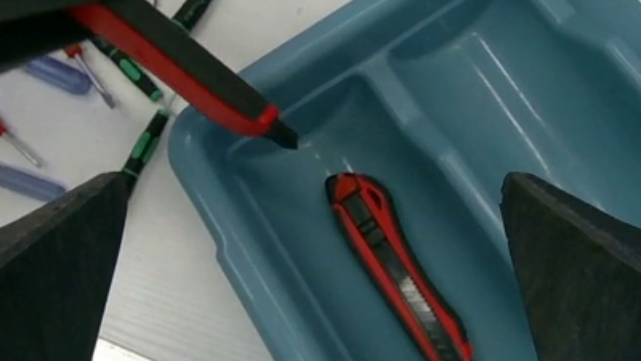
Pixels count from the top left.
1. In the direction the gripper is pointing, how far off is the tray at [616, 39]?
18.5 centimetres
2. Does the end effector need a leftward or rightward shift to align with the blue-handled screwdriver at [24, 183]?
Left
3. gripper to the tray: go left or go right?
Right
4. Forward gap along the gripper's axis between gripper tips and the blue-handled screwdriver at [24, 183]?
17.2 centimetres
